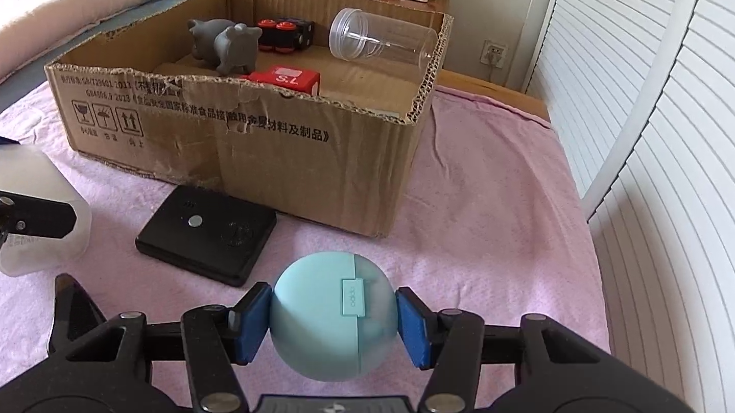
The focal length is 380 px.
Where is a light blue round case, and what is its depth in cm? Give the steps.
Location: (334, 309)
Opposite edges: (333, 251), (333, 381)
Size in pixels = 381 - 251 = 130 px
Physical size ≈ 4.5 cm
Depth = focal length · physical size / size in pixels = 380 · 4.5 / 130 = 13.2 cm
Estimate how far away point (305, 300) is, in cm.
12.2
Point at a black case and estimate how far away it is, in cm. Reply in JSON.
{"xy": [220, 249], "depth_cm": 18.5}
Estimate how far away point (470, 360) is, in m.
0.069
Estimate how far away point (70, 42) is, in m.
0.634
